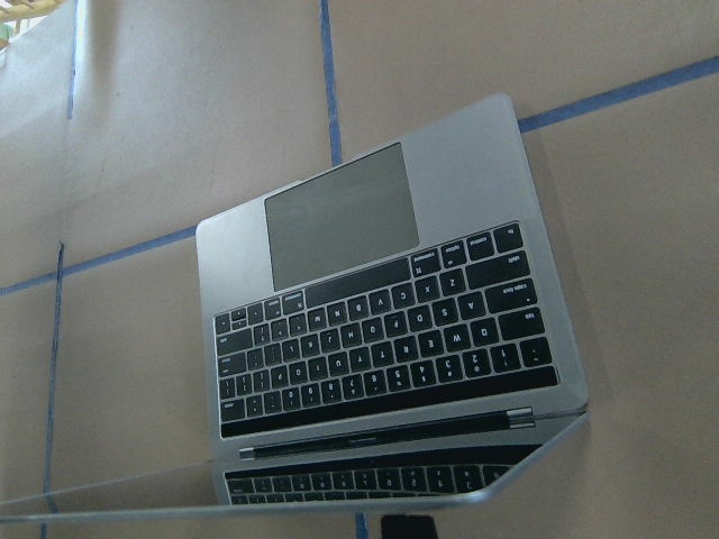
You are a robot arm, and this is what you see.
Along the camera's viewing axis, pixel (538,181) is 0.344 meters out.
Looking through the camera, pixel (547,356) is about 0.313 meters away.
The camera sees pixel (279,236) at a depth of 0.442 meters.
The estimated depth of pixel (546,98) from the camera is 0.351 meters.
